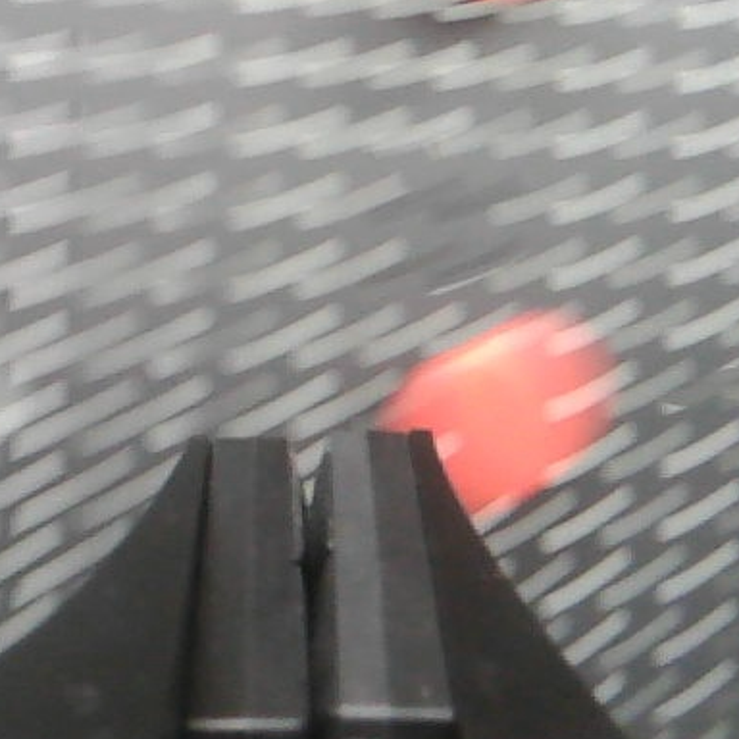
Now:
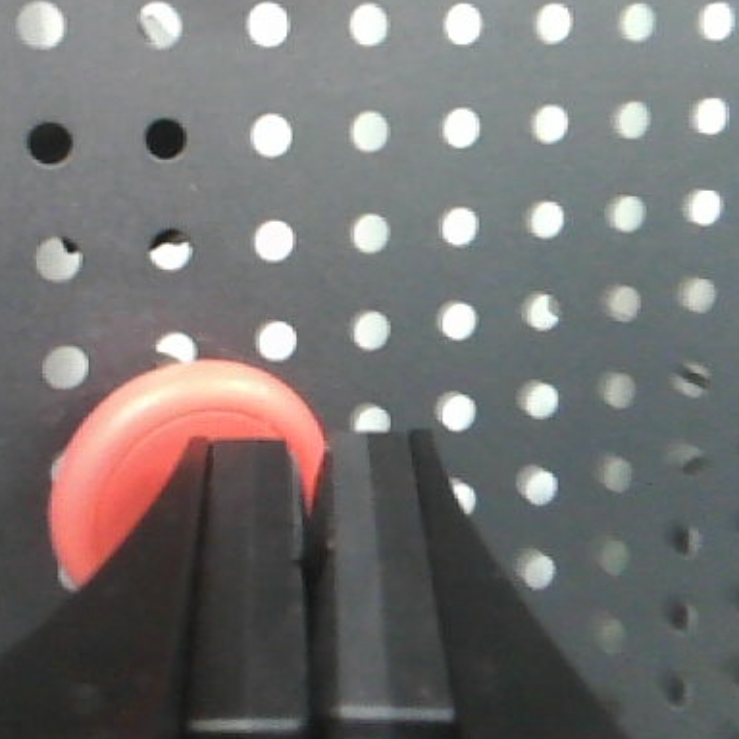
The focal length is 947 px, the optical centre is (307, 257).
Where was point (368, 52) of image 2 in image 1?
[503, 161]
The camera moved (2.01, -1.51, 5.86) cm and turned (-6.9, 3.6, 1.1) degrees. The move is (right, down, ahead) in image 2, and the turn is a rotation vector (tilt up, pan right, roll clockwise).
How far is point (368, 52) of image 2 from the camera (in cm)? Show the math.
Same point in image 1: (503, 161)
Lens distortion: small
Without the rotation = (503, 161) rotated by (6.9, -3.6, -1.1) degrees = (442, 42)
Parallax in x = 442 - 368 = 74 px
Pixels from centre = 442 - 307 = 135 px
Depth = (focal length × move right - pixels from centre × move ahead) / parallax = (947 × 2.01 - 135 × 5.86) / 74 = (1903.47 - 791.1) / 74 = 1112.37 / 74 = 15.0 cm
